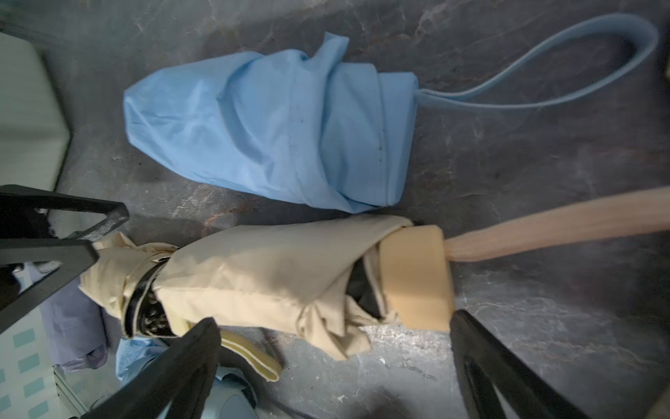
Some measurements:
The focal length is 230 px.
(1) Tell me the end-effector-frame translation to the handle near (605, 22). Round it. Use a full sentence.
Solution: The arm brings its fingertips to the handle near (605, 22) by translating the gripper 10 cm right, 10 cm up and 4 cm forward.
